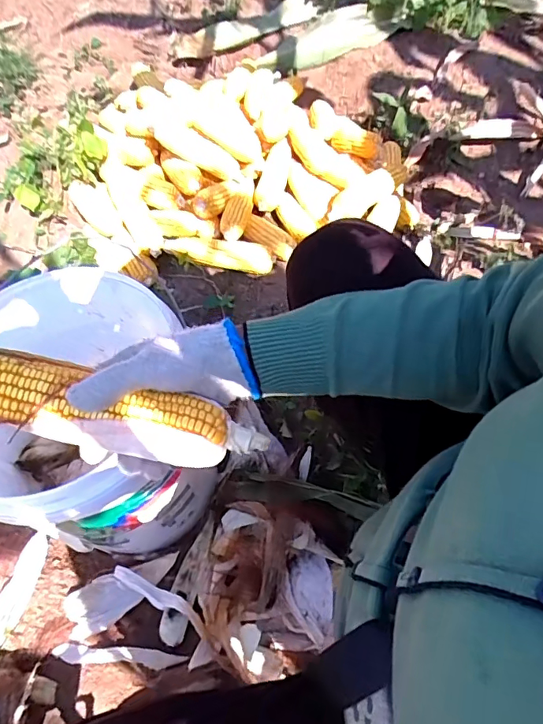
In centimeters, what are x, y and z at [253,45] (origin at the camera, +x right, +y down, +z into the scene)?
(-5.0, -84.1, 129.2)

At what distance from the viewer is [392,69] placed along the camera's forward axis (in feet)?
4.147

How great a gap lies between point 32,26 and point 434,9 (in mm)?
1220

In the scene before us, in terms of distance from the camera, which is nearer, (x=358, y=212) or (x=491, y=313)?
(x=491, y=313)

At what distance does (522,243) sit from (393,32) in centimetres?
65.6

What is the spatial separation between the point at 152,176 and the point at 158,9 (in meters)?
0.775

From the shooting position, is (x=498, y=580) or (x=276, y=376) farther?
(x=276, y=376)

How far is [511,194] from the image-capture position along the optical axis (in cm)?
110.4

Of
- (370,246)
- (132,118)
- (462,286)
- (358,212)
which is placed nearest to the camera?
(462,286)

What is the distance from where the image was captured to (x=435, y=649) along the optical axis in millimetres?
210

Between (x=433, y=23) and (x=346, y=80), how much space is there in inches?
9.26

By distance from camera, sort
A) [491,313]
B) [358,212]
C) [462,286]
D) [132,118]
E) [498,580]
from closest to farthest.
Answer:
[498,580], [491,313], [462,286], [358,212], [132,118]

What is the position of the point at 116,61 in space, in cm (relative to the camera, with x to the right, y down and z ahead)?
(-46.3, -89.2, 143.2)

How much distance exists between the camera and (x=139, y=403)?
0.353 m

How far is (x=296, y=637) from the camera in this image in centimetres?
69.6

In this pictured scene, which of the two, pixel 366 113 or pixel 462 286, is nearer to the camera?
pixel 462 286

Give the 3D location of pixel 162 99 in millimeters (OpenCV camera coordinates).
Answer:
(-249, -598, 1100)

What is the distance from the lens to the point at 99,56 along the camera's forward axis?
1435 mm

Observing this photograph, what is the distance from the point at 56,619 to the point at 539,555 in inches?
27.46

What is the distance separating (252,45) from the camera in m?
1.291

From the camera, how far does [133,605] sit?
27.21 inches

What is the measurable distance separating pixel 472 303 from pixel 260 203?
0.691 m

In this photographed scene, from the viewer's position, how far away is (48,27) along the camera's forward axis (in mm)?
1531
